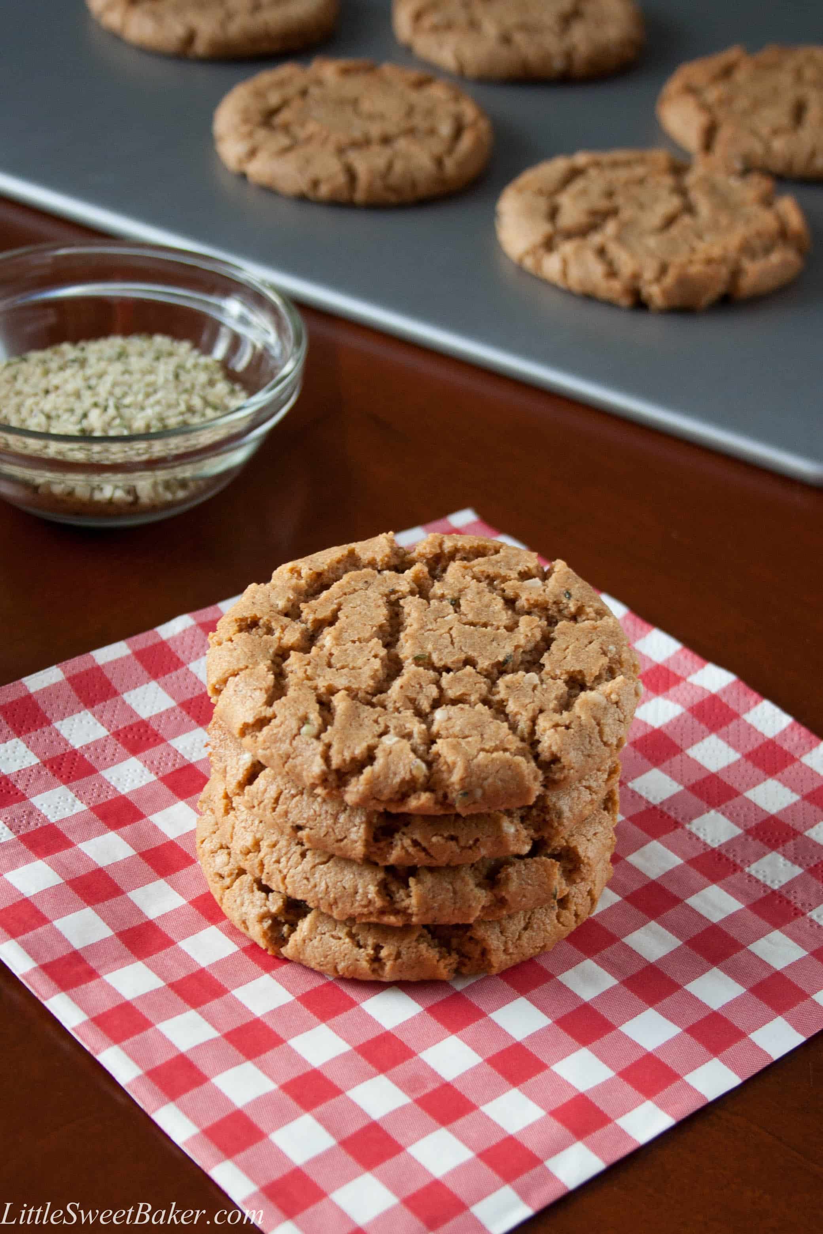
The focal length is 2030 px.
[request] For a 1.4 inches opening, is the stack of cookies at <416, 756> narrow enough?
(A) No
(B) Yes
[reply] (A) No
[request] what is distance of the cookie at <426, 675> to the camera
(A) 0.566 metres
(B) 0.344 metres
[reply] (B) 0.344 metres
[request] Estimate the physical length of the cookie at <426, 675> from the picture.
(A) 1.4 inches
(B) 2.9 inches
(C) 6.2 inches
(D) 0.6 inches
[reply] (B) 2.9 inches
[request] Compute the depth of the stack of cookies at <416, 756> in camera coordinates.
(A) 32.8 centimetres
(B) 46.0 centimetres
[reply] (A) 32.8 centimetres
